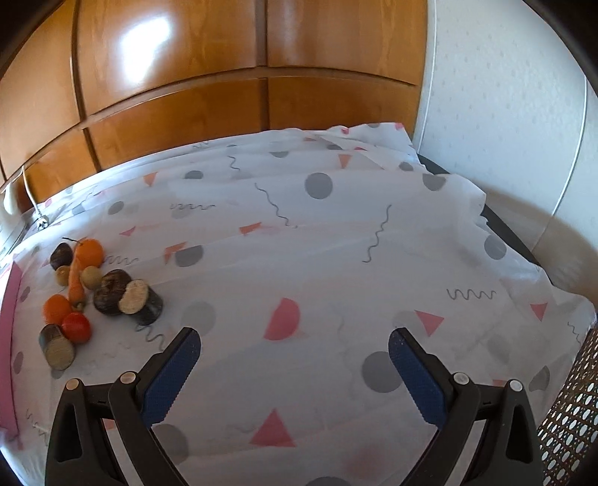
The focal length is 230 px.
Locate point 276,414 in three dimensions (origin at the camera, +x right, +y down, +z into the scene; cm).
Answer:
(-1.1, 9.1, 11.5)

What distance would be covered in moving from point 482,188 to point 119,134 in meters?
0.744

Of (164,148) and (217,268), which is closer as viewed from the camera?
(217,268)

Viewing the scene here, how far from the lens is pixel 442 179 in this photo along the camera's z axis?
8.24 inches

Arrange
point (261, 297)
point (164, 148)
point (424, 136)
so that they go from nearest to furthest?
point (261, 297), point (164, 148), point (424, 136)

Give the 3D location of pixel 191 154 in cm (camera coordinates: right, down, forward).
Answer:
(-18.8, -19.5, 35.9)

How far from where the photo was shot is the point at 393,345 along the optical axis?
3.97 inches

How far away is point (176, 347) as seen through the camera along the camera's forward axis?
0.280ft

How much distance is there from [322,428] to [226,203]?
0.256 m

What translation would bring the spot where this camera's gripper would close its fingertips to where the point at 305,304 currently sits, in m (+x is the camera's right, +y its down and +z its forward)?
(0.007, -0.004, 0.043)

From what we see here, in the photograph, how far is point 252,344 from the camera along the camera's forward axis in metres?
0.148

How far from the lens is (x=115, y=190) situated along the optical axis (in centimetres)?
27.3

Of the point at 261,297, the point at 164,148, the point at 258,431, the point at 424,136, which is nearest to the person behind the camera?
the point at 258,431

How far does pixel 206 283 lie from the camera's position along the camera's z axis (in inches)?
7.30

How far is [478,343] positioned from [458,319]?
31 millimetres

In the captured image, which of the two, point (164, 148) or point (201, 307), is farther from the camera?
point (164, 148)

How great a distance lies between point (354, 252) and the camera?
0.210 metres

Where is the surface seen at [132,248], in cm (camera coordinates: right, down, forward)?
(-18.5, -1.5, 21.7)

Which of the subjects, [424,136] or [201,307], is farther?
[424,136]

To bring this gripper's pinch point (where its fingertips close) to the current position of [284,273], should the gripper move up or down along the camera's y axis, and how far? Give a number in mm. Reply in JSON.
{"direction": "up", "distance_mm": 27}

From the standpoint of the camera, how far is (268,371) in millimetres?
135

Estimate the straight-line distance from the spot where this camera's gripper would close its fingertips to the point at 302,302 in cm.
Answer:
4.4

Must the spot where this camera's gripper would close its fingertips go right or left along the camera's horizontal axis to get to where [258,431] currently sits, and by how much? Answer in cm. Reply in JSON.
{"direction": "left", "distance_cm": 2.2}

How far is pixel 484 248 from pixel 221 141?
17.97 inches

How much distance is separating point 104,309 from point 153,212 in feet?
0.526

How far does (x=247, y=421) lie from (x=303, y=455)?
0.039 meters

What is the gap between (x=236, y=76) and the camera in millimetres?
313
